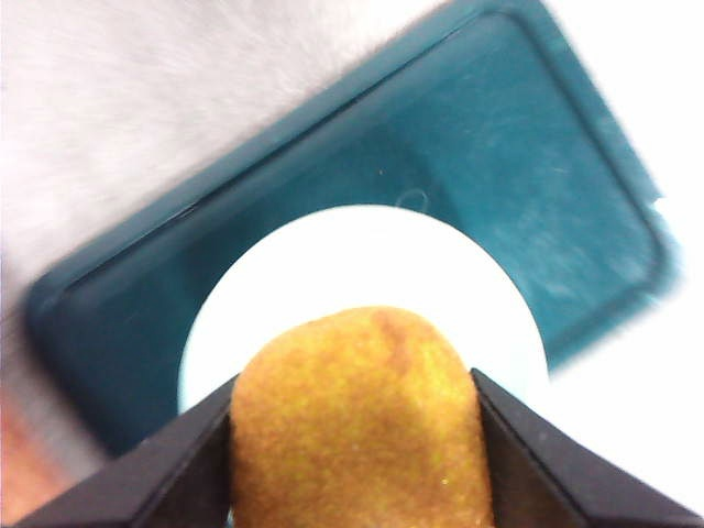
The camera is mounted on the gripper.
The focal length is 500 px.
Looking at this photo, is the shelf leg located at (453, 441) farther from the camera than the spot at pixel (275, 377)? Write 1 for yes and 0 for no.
I can't spot any shelf leg.
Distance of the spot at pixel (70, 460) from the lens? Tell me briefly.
About 8.3 inches.
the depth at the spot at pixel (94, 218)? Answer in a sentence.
The spot at pixel (94, 218) sits about 8.6 inches away.
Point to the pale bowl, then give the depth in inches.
(363, 254), 6.9 inches
